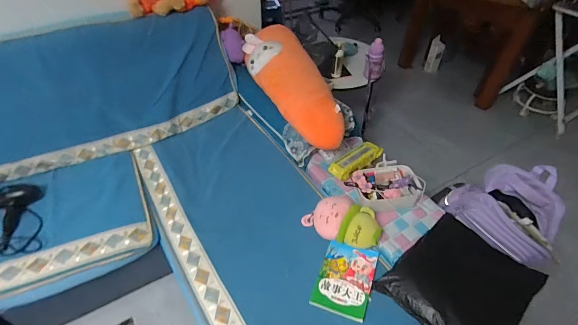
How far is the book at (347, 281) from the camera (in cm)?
114.3
